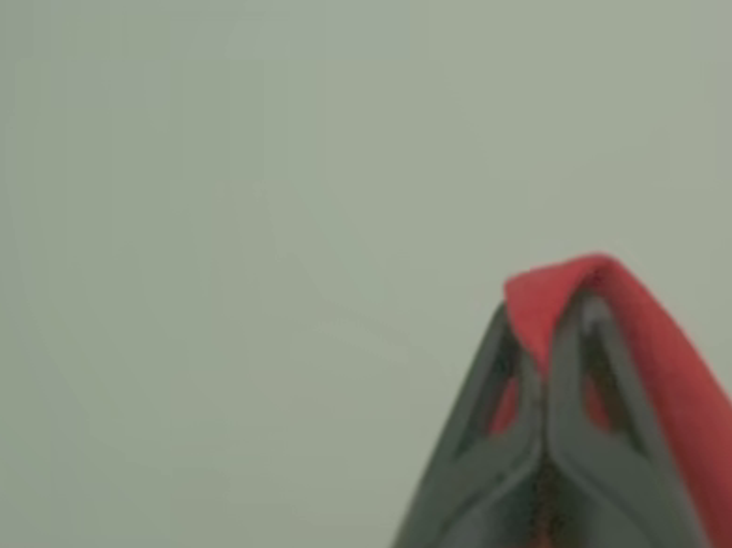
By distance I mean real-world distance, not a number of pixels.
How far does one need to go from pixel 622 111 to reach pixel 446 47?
9.2 cm

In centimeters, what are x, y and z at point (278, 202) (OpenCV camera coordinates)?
(-3.8, -3.3, 43.0)

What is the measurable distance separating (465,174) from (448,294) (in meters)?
0.059

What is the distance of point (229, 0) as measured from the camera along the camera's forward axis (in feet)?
1.344

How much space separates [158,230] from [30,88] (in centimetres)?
7.6

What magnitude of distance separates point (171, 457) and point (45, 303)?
3.51 inches

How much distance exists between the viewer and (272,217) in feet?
1.416

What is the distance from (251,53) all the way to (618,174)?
181 mm

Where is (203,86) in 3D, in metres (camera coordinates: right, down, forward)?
(-0.068, -0.081, 0.410)

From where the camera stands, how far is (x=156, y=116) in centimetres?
40.8

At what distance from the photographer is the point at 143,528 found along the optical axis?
1.434ft

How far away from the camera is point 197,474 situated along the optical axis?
446 mm

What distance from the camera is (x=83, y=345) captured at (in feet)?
1.404

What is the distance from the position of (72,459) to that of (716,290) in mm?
319

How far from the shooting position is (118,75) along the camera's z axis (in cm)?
40.5

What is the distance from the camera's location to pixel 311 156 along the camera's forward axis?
1.403ft

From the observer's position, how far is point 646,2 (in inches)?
16.87

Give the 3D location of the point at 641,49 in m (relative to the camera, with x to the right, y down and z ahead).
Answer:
(0.135, -0.111, 0.431)
